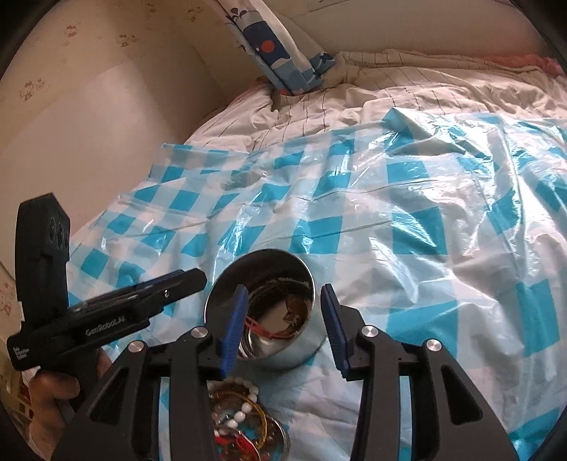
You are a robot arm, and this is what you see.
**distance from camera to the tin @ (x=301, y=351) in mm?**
142 millimetres

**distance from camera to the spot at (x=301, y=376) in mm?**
148 millimetres

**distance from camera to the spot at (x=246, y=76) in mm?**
874 millimetres

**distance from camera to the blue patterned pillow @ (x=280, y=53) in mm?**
598 millimetres

